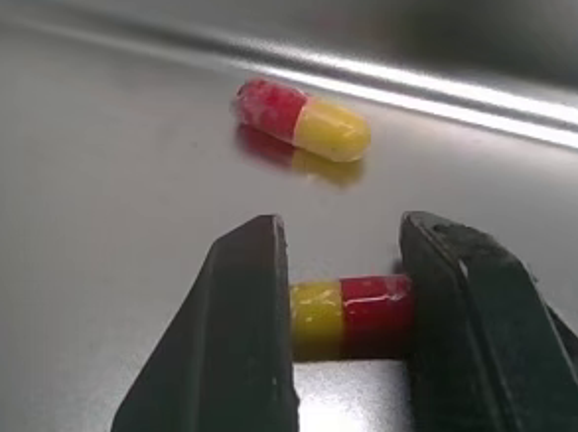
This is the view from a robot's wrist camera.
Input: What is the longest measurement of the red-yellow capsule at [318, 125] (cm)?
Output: 2.1
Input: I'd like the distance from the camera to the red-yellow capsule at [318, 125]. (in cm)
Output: 11.2
